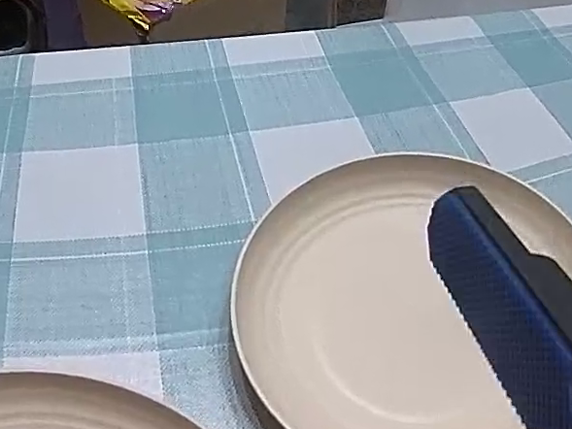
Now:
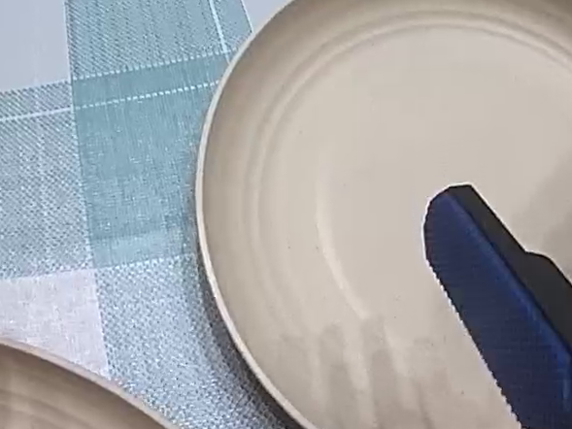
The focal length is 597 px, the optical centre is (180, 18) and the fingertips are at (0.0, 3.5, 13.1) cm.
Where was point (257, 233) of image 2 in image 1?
[272, 334]
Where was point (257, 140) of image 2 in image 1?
[271, 276]
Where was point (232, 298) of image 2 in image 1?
[255, 370]
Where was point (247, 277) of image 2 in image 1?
[265, 360]
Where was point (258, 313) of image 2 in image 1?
[274, 381]
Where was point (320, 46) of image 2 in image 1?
[318, 216]
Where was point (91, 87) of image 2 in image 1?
[161, 239]
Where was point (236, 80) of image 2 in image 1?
[259, 235]
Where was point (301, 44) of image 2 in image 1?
[305, 215]
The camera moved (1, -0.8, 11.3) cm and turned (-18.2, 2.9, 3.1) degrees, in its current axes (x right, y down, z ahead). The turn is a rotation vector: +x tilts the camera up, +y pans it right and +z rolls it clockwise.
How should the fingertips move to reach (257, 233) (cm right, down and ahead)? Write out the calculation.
Match in image 1: (272, 334)
Lens distortion: too large to triangulate
Depth by eye ≈ 17.5 cm
Right of the camera ≈ 2.4 cm
Down from the camera ≈ 6.7 cm
Offset = (right, down, depth) - fingertips = (2.4, 6.7, 17.5) - (0.0, 3.5, 13.1) = (2.4, 3.2, 4.4) cm
Would the fingertips close on that exact spot? no
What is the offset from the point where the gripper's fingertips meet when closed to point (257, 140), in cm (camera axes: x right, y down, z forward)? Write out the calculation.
Match in image 1: (271, 276)
Lens distortion: too large to triangulate
Depth by eye ≈ 19.2 cm
Right of the camera = (x - centre x) × depth / focal length = (257 - 180) × 19.2 / 597 = 2.5 cm
Down from the camera = (y - centre y) × depth / focal length = (140 - 18) × 19.2 / 597 = 3.9 cm
Offset = (right, down, depth) - fingertips = (2.5, 3.9, 19.2) - (0.0, 3.5, 13.1) = (2.5, 0.4, 6.1) cm
Would the fingertips close on that exact spot? no
